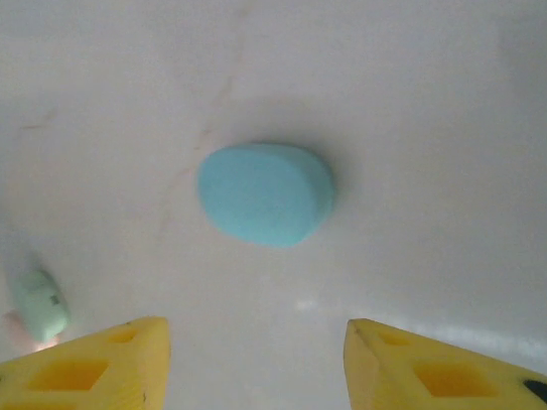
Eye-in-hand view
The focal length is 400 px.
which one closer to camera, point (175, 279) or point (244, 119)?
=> point (244, 119)
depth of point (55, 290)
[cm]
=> 33.2
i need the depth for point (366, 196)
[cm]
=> 16.2
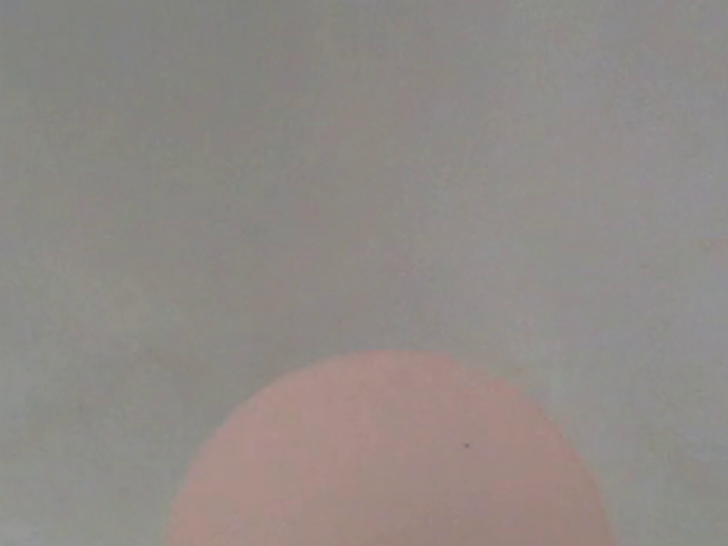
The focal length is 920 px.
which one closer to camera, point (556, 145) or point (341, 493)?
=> point (341, 493)
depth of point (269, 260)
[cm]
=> 19.9
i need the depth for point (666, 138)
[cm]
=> 20.5
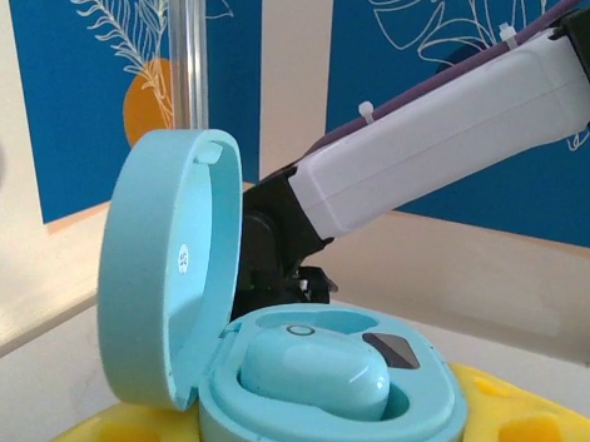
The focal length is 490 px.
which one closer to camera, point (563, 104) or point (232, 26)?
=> point (563, 104)
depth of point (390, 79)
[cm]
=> 66.7
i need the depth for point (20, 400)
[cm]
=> 51.7
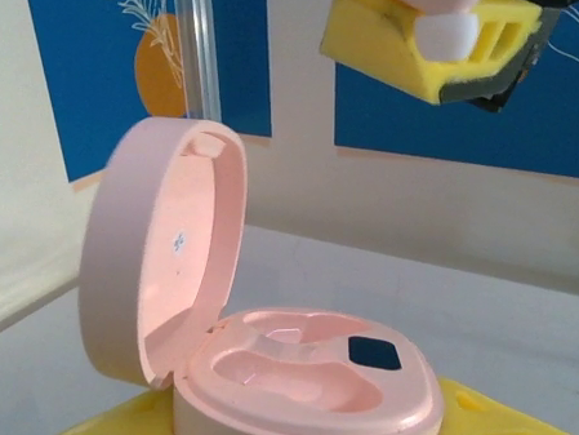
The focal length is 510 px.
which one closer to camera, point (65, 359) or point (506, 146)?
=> point (65, 359)
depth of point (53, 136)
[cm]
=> 63.0
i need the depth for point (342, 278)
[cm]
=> 67.1
